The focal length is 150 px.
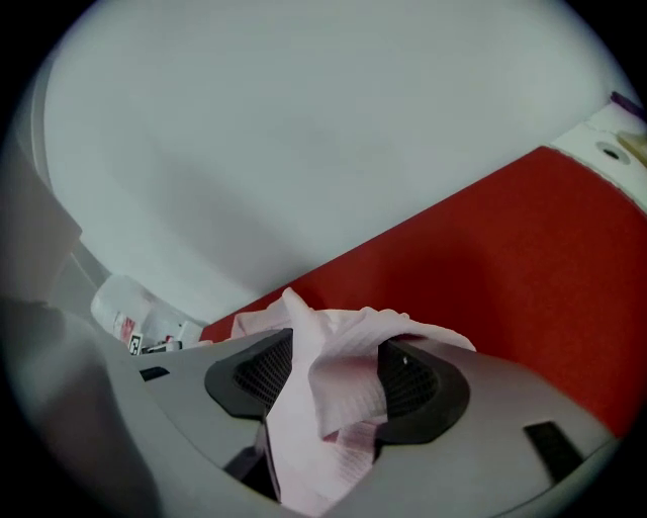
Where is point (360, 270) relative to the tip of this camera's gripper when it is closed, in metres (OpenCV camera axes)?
(0.049, -0.034, 0.106)

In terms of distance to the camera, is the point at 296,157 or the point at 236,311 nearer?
the point at 296,157

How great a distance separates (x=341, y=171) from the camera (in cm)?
17.4

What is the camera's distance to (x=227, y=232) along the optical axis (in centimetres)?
23.7

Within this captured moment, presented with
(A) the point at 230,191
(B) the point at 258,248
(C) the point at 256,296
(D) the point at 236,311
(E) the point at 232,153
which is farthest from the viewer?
(D) the point at 236,311

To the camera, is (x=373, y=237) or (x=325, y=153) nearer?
(x=325, y=153)

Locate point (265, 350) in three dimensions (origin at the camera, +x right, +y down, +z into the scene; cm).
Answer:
(-3.3, 4.7, 6.6)

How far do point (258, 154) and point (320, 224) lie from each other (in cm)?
12.8

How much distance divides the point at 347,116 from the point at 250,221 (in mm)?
197

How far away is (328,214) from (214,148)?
182 millimetres

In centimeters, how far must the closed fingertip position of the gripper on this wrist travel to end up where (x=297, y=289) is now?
18.6

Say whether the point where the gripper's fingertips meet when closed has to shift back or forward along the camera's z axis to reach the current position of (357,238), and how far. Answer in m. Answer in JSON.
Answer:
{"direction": "forward", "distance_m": 0.134}

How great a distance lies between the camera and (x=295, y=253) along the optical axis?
26.8cm

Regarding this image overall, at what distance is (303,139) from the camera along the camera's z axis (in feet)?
0.487

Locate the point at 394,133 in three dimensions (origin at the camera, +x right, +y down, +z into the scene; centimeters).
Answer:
(7.3, -14.1, 13.8)

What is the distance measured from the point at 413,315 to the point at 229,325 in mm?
529

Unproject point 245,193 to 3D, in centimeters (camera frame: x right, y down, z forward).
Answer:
(-12.2, -9.0, 19.2)

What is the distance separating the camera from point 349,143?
0.494ft

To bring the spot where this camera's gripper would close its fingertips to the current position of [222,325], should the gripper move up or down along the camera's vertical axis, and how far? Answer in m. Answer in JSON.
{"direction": "down", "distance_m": 0.198}

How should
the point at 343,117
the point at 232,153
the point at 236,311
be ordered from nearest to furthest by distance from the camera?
the point at 343,117 → the point at 232,153 → the point at 236,311

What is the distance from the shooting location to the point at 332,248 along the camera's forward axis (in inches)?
10.11

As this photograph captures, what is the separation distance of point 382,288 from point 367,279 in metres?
0.027

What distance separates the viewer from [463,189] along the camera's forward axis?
16.5cm

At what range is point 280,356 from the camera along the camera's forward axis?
0.079 m

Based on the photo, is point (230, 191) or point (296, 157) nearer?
point (296, 157)

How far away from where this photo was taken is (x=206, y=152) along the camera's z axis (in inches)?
5.79

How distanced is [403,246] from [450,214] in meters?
0.075
